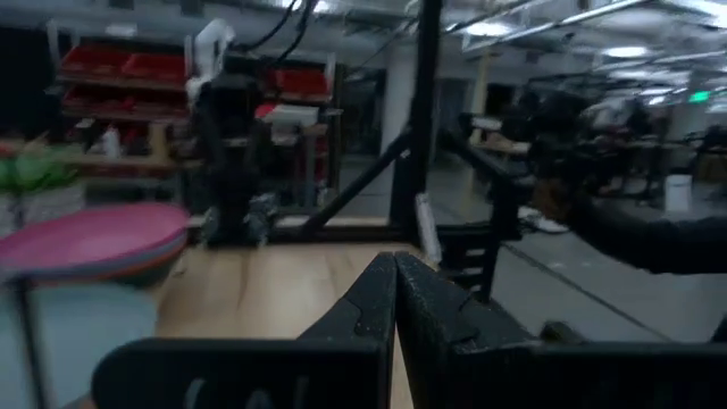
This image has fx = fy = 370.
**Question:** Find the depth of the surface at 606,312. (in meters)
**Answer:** ~2.380 m.

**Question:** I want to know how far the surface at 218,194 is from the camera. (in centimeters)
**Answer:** ~68.0 cm.

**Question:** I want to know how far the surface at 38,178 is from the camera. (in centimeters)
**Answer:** ~52.4 cm.

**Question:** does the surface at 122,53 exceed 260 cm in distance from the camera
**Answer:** Yes.

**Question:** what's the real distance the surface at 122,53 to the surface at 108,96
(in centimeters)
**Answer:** ~55.1 cm.

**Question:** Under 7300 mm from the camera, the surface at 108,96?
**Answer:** Yes.

